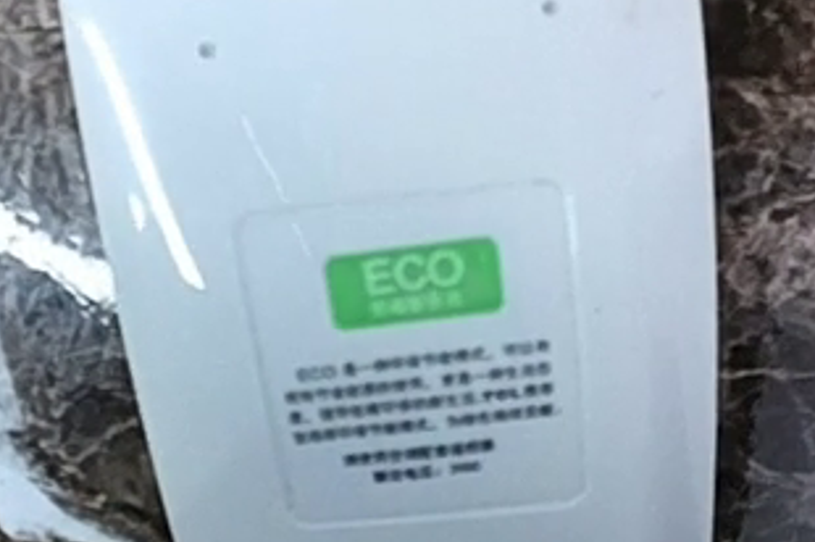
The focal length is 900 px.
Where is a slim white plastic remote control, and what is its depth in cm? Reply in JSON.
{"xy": [408, 340], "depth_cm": 7.8}
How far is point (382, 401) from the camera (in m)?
0.08
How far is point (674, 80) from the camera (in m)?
0.07
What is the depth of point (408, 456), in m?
0.08
